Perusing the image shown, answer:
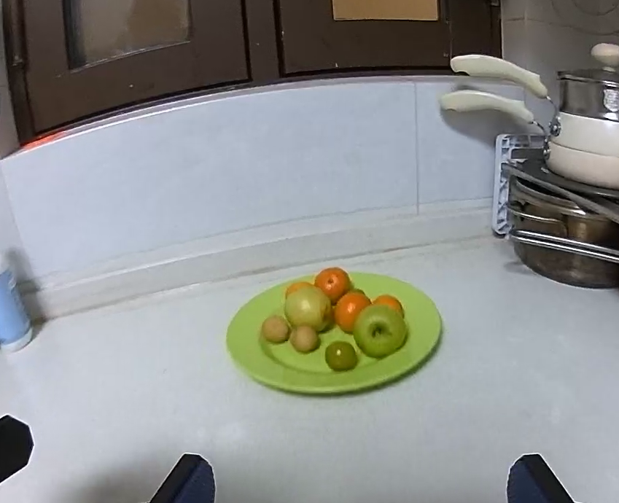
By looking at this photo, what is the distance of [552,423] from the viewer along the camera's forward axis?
1.020 feet

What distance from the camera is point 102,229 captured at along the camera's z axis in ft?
1.951

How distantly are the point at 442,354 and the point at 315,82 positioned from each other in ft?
1.360

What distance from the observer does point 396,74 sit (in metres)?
0.639

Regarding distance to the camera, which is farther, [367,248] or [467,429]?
[367,248]

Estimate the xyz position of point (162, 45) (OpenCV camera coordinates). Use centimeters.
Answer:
(-21.8, -30.8, 58.7)

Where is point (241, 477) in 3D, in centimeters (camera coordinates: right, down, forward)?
(-5.5, 16.8, 30.7)

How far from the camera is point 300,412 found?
36.8 centimetres

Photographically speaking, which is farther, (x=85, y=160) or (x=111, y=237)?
(x=111, y=237)

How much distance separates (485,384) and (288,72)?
499mm

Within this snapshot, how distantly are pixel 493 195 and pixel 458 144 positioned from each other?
0.108 metres

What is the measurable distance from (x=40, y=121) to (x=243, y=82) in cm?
31.5

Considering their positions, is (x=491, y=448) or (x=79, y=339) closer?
(x=491, y=448)

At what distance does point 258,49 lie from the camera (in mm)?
608

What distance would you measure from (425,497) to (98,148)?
0.562m

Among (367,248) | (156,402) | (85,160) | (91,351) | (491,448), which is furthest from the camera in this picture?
(367,248)

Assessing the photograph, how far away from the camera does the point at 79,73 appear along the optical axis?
1.862ft

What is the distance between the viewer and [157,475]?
31.5cm

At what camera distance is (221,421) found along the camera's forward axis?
0.368m

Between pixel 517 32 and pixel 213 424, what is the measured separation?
2.277 feet

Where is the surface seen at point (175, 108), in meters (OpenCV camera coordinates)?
(-0.178, -0.193, 0.558)

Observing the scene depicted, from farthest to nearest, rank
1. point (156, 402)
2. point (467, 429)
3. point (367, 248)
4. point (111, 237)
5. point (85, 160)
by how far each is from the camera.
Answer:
point (367, 248)
point (111, 237)
point (85, 160)
point (156, 402)
point (467, 429)

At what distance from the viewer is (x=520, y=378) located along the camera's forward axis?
36.9cm
